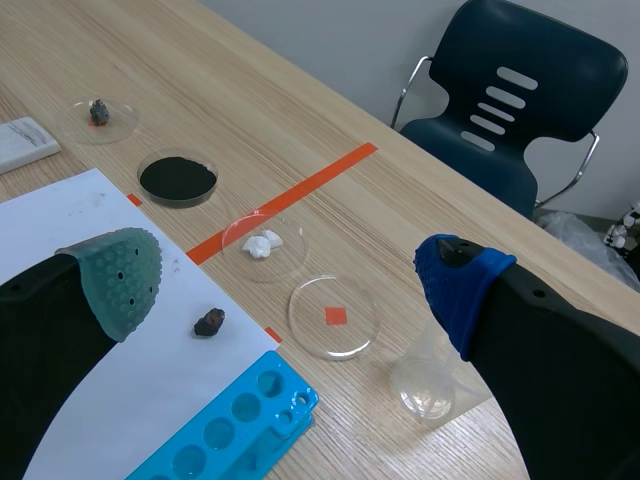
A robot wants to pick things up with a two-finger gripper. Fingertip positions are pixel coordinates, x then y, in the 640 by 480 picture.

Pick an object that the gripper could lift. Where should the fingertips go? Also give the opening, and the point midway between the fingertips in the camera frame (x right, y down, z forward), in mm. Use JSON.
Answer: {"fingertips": [[82, 118], [117, 114]], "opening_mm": 40, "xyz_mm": [-286, -154, 491]}

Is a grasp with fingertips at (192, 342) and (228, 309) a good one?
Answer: Yes

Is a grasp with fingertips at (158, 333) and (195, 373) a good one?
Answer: No

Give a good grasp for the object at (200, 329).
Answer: [[199, 311], [225, 341]]

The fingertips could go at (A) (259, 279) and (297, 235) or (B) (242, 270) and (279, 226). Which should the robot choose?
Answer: B

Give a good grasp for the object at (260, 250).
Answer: [[244, 235], [279, 258]]

